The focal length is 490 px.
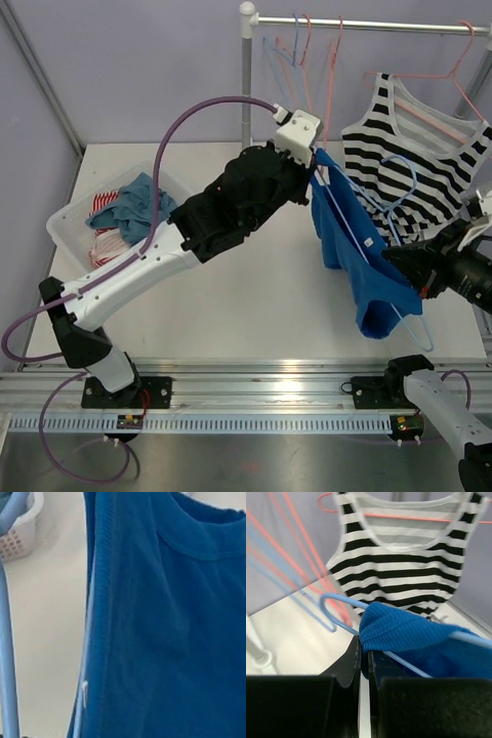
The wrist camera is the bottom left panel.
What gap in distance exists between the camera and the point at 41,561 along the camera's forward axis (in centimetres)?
76.1

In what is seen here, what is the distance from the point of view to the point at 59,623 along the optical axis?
690mm

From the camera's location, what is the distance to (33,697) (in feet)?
2.06

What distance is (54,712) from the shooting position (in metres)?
0.61

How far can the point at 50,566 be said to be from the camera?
0.75 meters

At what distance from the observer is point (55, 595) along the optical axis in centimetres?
72.0

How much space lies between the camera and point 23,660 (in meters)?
0.66
